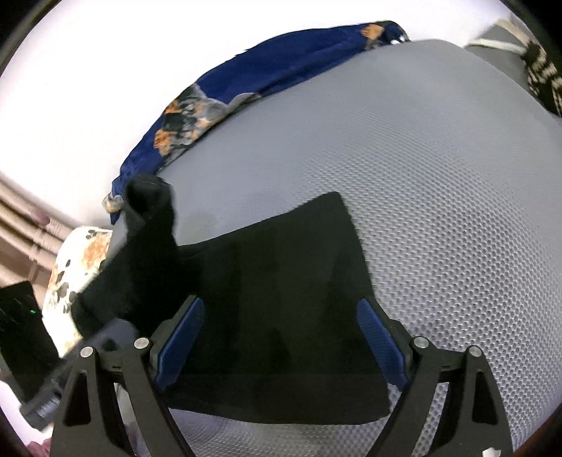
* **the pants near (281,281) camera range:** 19.2 centimetres
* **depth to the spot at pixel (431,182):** 15.6 centimetres
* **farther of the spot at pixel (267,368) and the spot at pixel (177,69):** The spot at pixel (177,69)
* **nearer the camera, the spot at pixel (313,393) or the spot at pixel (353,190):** The spot at pixel (313,393)
